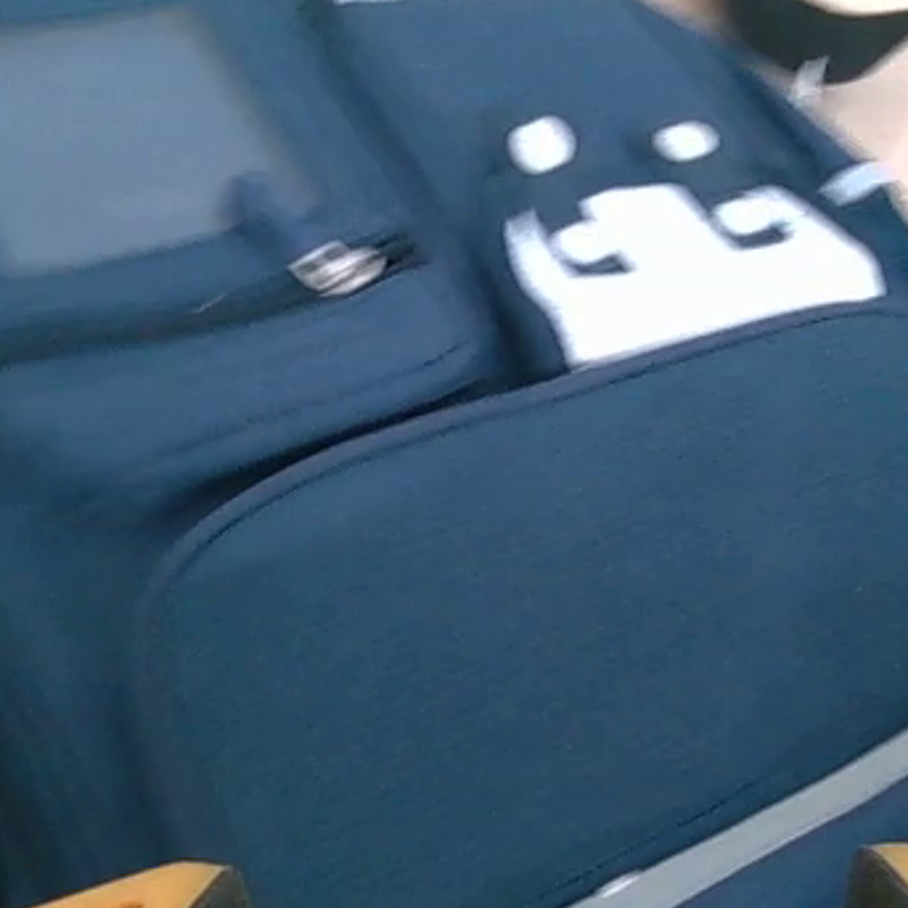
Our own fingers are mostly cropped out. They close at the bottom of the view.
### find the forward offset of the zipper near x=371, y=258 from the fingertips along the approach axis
roughly 7.6 in

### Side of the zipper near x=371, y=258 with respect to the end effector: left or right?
left

